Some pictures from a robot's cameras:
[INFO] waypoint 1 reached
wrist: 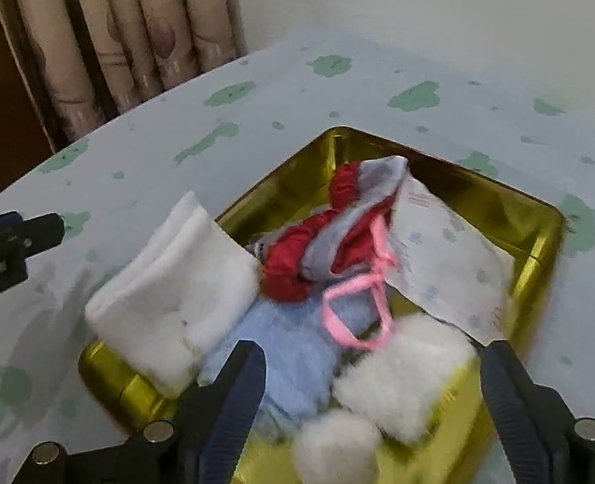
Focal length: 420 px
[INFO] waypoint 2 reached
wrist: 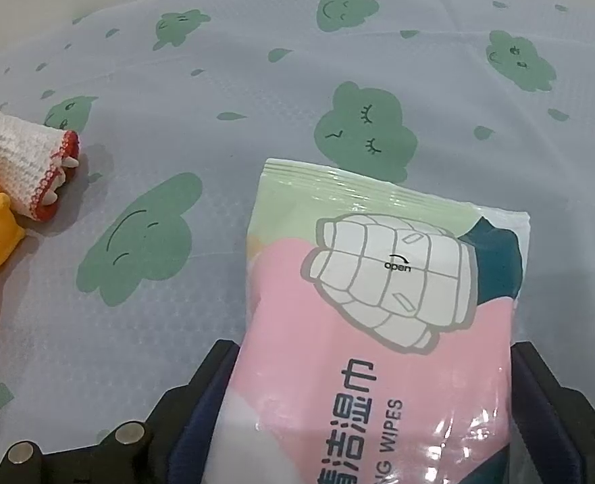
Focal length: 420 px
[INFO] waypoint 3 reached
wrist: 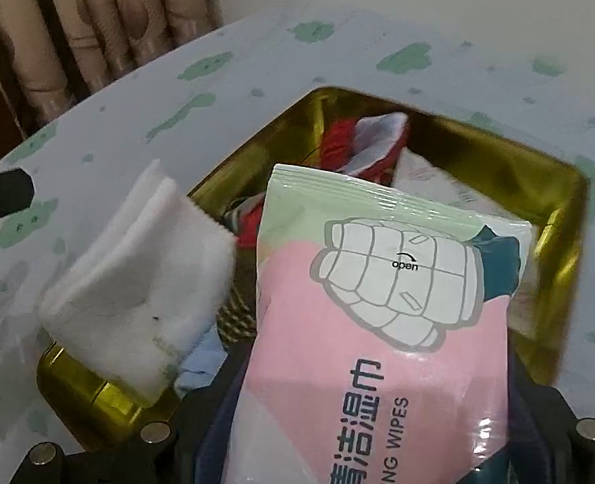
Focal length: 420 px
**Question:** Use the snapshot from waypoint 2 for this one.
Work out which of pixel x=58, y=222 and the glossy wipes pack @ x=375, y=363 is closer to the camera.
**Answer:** the glossy wipes pack @ x=375, y=363

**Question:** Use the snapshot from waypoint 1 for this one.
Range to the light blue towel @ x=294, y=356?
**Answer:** 19.6 cm

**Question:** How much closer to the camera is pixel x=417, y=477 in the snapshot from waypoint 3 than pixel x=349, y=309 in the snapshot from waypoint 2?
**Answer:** 2.0 cm

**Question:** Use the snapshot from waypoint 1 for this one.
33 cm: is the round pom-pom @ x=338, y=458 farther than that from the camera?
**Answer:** no

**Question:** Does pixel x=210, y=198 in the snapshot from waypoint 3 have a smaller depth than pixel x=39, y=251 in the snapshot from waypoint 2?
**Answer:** no

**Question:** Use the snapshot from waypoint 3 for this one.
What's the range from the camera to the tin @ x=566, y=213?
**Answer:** 18.6 cm

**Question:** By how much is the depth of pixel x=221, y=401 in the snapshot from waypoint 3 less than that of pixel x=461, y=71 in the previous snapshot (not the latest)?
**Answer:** 10.9 cm

